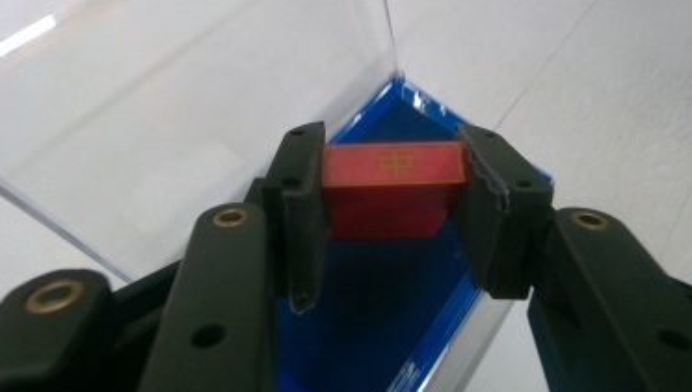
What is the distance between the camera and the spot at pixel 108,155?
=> 17.6cm
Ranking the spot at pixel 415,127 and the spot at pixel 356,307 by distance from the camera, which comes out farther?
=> the spot at pixel 415,127
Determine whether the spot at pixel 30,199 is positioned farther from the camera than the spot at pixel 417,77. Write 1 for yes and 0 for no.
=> 0
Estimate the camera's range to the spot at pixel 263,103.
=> 19.2cm
